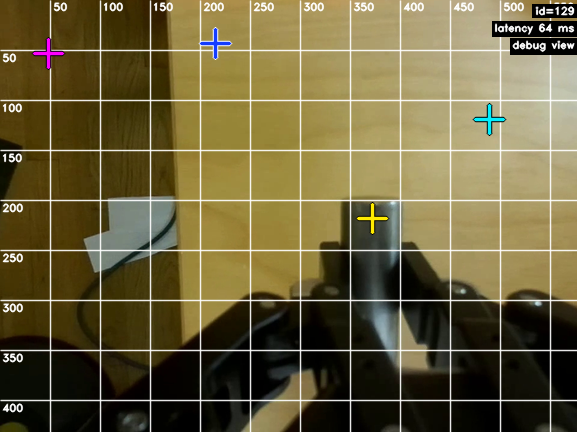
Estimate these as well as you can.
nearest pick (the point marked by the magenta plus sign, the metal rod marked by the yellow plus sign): the metal rod marked by the yellow plus sign
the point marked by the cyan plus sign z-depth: 24.8 cm
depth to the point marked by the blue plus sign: 21.6 cm
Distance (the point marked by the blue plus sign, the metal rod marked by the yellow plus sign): 12.5 cm
